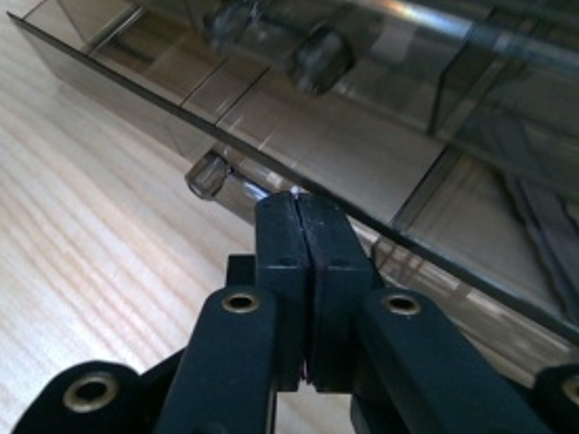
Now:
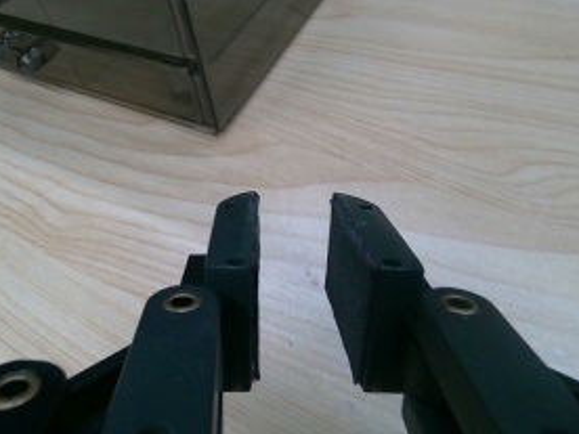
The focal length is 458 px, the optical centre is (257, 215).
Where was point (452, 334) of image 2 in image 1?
on the gripper
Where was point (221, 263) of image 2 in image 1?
on the gripper
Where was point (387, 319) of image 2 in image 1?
on the gripper
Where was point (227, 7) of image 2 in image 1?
out of view
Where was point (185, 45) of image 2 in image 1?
out of view
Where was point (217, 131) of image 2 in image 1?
out of view
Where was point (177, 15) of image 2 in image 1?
out of view
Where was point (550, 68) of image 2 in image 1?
out of view
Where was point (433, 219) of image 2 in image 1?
out of view
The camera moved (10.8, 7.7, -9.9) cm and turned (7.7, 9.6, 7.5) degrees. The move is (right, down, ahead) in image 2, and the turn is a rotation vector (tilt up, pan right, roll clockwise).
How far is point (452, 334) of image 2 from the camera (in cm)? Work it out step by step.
In image 1: it moves with the camera, so can't triangulate
Estimated depth: about 6.3 cm
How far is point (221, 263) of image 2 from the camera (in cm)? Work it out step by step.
In image 1: it moves with the camera, so can't triangulate
Estimated depth: about 7.6 cm
